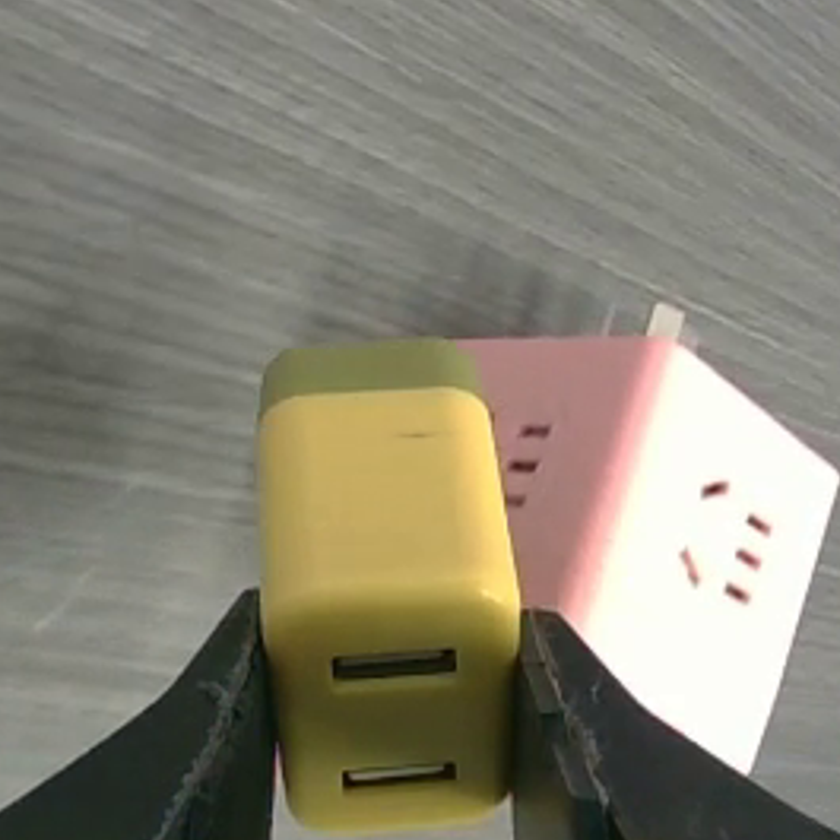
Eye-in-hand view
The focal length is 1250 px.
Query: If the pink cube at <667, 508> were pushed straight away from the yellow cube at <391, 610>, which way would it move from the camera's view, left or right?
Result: Right.
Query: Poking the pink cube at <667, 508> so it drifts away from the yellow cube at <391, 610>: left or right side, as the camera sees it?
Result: Left.
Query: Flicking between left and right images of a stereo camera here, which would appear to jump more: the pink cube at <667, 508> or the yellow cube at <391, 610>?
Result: The yellow cube.
